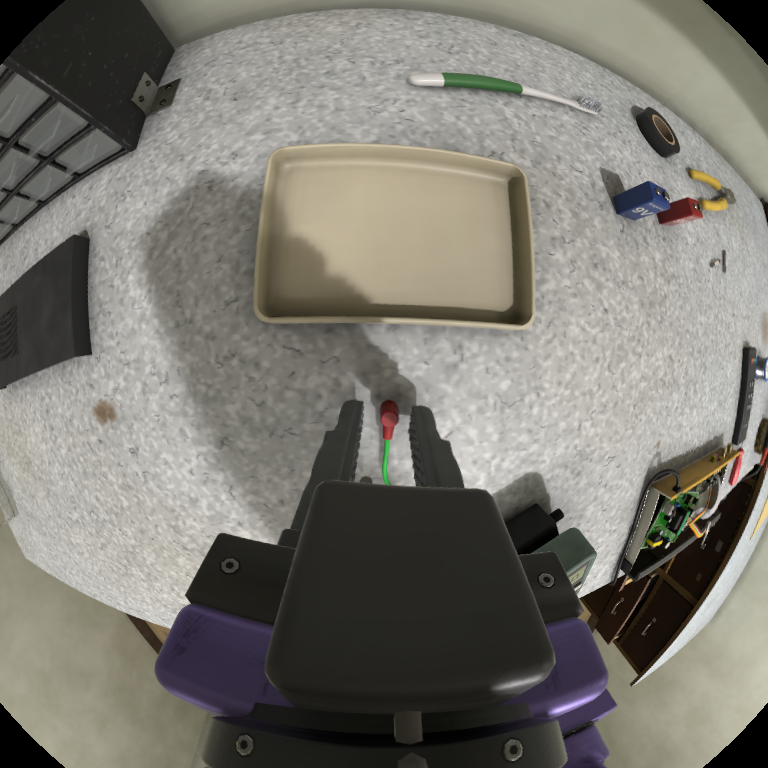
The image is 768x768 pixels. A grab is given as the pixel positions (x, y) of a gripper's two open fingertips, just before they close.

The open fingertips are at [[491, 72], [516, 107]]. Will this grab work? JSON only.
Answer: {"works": true}

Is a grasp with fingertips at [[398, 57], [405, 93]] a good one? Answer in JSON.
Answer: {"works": false, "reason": "slips"}

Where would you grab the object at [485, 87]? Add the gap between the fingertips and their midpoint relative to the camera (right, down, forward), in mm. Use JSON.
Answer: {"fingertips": [[503, 73], [522, 109]], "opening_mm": 46, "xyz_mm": [105, -240, 145]}

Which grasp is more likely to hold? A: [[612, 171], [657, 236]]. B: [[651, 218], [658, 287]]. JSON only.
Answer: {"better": "A", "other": "finger_hits_object"}

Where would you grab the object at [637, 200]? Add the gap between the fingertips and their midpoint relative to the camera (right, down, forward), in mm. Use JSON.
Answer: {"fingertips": [[632, 183], [641, 225]], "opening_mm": 39, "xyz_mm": [206, -146, 151]}

